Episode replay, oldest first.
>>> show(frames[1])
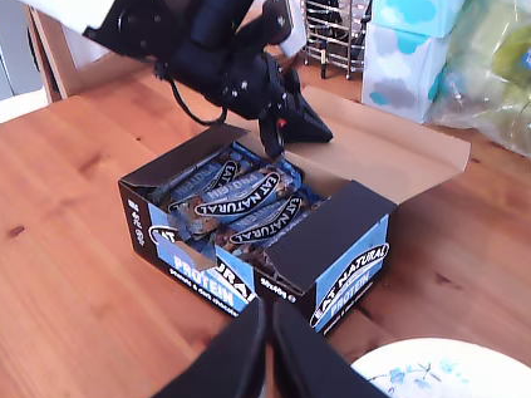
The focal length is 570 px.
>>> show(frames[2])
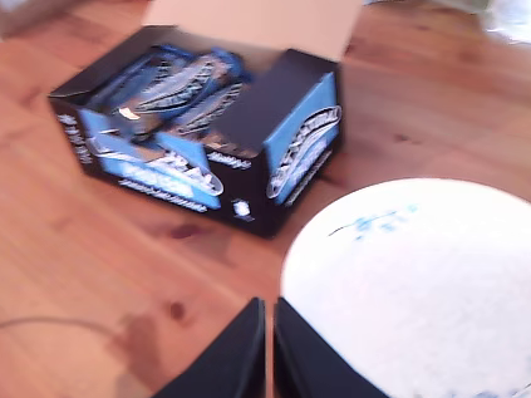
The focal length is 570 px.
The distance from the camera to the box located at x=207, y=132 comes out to 17 in.
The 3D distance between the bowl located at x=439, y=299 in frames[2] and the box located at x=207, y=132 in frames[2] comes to 8 in.
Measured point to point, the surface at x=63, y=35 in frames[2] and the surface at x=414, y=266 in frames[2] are 26 in apart.
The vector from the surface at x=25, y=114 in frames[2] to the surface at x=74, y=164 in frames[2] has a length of 6 in.
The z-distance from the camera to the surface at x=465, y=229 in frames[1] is 24 in.
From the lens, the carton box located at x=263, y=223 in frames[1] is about 21 in away.
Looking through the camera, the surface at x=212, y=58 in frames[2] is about 21 in away.
